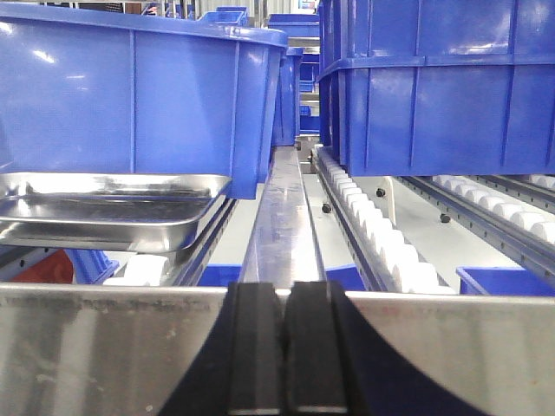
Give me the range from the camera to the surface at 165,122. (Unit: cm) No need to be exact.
44 centimeters.

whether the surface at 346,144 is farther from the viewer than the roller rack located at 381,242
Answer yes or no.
Yes.

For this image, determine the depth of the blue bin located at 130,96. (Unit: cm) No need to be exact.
43 centimeters.

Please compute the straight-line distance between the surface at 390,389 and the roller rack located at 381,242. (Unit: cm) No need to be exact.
31 centimeters.

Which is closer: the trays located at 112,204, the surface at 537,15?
The trays located at 112,204.

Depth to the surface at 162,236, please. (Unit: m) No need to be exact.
0.30 meters.

